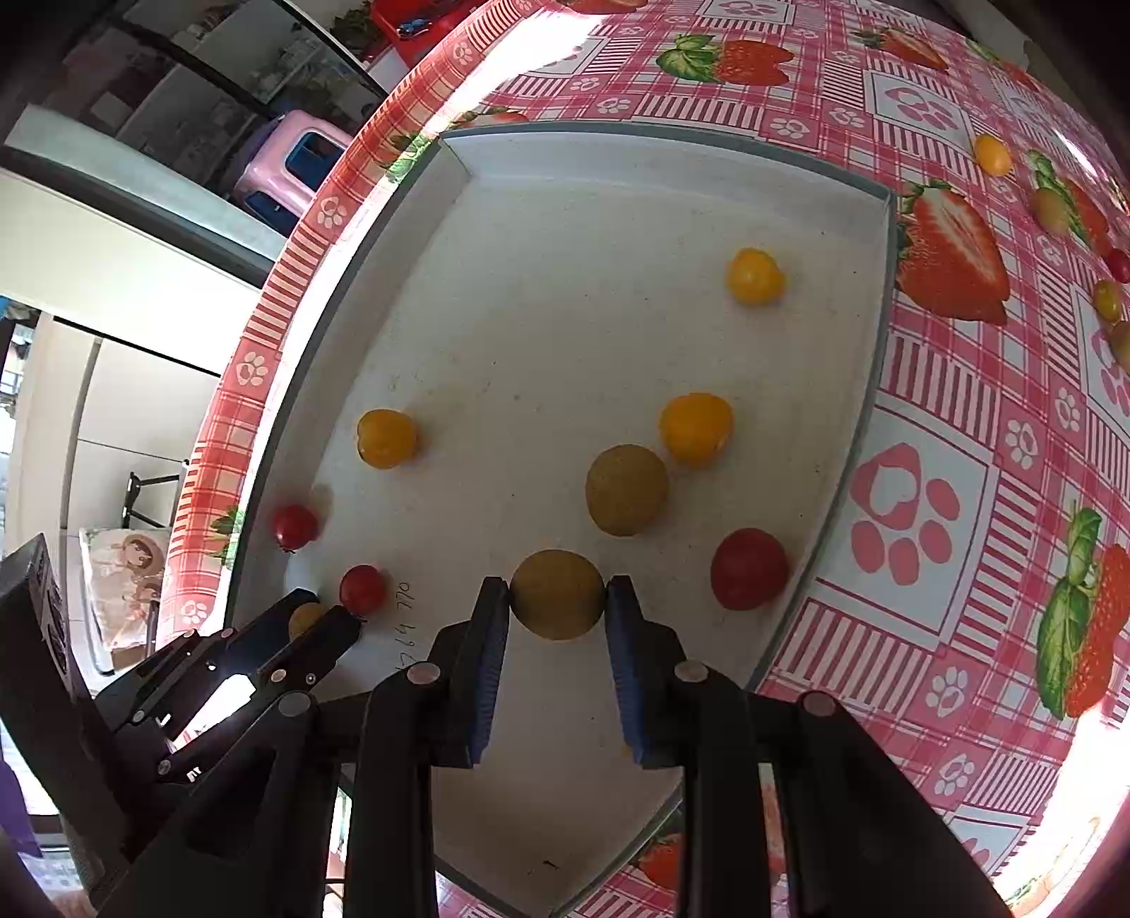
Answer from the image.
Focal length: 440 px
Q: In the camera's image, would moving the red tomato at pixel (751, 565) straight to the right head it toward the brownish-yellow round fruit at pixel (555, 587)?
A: no
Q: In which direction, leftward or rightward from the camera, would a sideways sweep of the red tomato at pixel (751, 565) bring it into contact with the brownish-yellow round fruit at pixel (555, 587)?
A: leftward
